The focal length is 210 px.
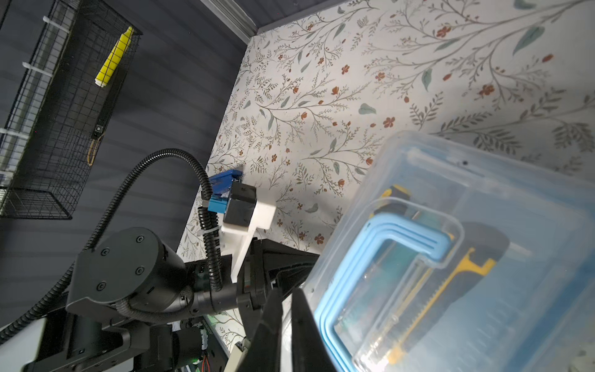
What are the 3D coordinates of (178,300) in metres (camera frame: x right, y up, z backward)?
(-0.111, -0.114, -0.213)

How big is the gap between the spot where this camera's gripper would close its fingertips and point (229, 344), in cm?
42.8

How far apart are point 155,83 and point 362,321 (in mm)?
668

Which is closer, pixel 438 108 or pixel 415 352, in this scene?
pixel 415 352

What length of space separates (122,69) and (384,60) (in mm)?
474

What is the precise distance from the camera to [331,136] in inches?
14.72

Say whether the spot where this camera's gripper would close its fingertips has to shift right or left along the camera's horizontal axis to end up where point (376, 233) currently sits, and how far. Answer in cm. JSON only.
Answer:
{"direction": "right", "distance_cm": 7.2}

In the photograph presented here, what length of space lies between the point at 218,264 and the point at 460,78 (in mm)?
360

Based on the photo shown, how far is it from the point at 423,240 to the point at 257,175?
0.378m

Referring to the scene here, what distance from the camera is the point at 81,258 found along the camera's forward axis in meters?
0.173

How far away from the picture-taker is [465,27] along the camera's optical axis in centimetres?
27.4

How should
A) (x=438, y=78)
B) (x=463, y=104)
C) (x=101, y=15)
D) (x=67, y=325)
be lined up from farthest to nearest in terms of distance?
(x=101, y=15)
(x=438, y=78)
(x=463, y=104)
(x=67, y=325)

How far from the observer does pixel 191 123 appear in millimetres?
645

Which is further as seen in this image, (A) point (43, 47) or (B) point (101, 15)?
(B) point (101, 15)

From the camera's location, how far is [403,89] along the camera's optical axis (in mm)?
310

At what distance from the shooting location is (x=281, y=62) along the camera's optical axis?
522mm

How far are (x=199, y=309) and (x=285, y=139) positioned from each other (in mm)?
324

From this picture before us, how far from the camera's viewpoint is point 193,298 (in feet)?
0.720

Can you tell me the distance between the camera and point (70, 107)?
0.445 m

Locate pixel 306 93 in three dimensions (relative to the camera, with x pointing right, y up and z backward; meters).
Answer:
(0.042, 0.175, -0.441)

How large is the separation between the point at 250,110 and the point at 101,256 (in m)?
0.465

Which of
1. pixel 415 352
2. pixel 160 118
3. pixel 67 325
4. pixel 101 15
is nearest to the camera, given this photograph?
pixel 415 352

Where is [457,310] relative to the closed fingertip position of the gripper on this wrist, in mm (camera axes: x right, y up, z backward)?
(109, -26, -37)

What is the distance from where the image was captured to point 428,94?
11.23 inches

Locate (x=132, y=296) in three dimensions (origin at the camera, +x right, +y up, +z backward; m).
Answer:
(-0.119, -0.084, -0.161)

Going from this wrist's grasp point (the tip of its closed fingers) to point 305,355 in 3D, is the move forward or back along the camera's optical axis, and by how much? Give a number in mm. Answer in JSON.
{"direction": "back", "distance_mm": 36}

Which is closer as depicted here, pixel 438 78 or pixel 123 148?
pixel 438 78
